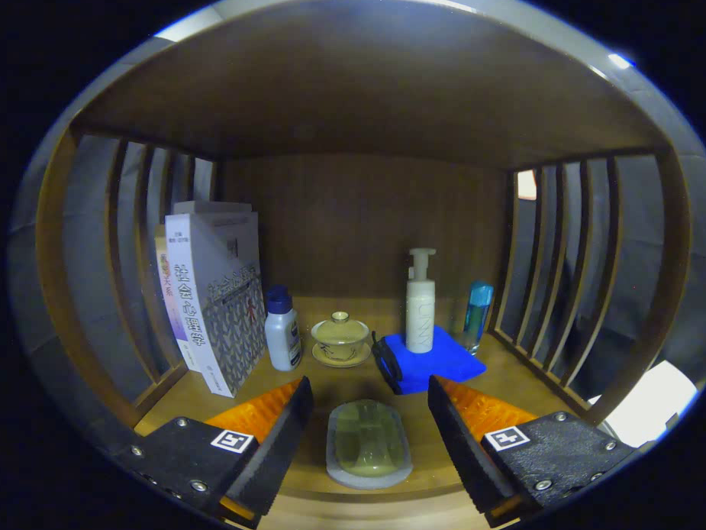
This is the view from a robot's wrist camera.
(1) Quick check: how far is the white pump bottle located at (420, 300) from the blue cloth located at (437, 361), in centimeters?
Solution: Around 10.6 centimeters.
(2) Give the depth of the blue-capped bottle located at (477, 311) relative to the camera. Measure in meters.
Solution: Around 0.337 meters.
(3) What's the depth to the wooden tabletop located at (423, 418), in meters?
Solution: Around 0.229 meters.
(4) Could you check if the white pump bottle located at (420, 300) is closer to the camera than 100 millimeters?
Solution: No.
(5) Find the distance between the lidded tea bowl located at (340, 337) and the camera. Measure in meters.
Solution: Around 0.323 meters.
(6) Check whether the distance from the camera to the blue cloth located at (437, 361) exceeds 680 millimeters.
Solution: No.
